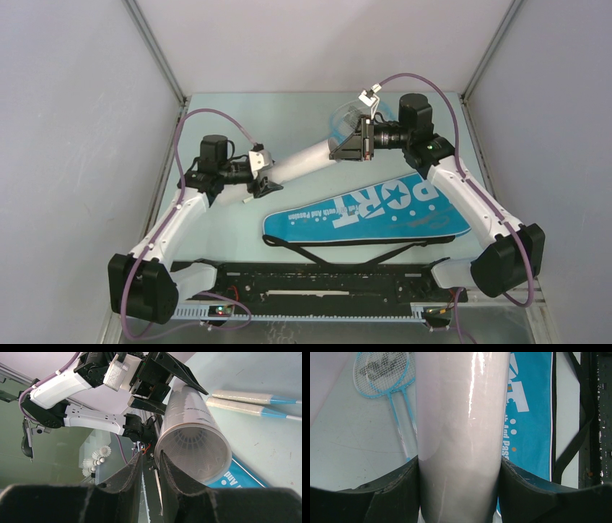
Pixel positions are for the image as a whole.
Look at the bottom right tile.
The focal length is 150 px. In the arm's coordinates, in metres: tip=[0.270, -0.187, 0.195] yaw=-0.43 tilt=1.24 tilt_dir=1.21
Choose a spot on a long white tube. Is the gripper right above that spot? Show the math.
Long white tube: at (463, 405)
Spot straight below the gripper: (460, 456)
Offset right in the image ≈ 0.017 m
Offset up in the image ≈ 0.012 m
Image right, in the arm's axes = (cos(yaw), sin(yaw)) = (cos(-0.43), sin(-0.43)) = (0.909, -0.417)
Image up, in the arm's axes = (-sin(yaw), cos(yaw)) = (0.417, 0.909)
Move = offset right × image right + offset up × image up = 0.017 × (0.909, -0.417) + 0.012 × (0.417, 0.909) = (0.020, 0.004) m
Target = tip + move = (0.270, -0.187) + (0.020, 0.004) = (0.290, -0.183) m
Distance to move = √(0.020² + 0.004²) = 0.02040 m
Lined up (within 0.02 m)? 0.02040 ≥ 0.02, so no
